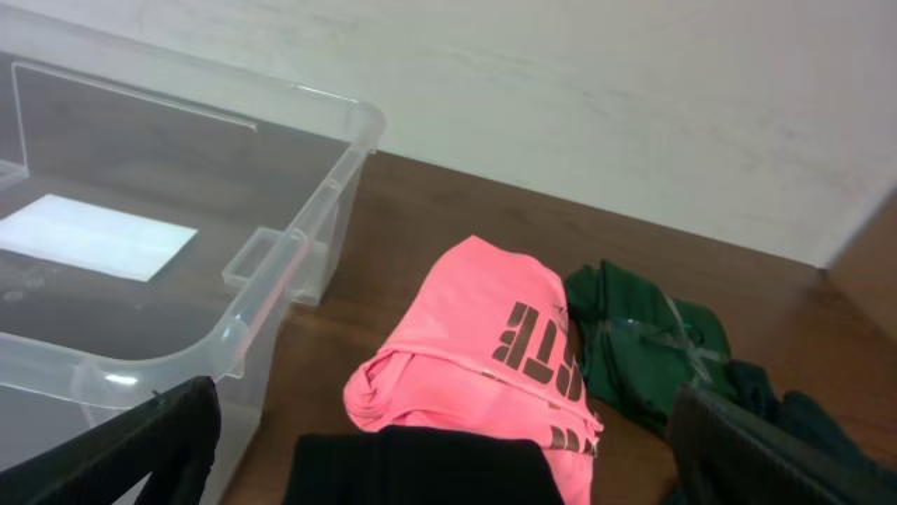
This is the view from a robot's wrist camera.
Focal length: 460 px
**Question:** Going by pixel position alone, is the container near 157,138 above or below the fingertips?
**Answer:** Above

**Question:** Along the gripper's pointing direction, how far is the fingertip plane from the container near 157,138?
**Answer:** 29.9 cm

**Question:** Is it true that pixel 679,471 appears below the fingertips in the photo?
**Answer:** Yes

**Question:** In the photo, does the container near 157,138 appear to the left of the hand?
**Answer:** Yes

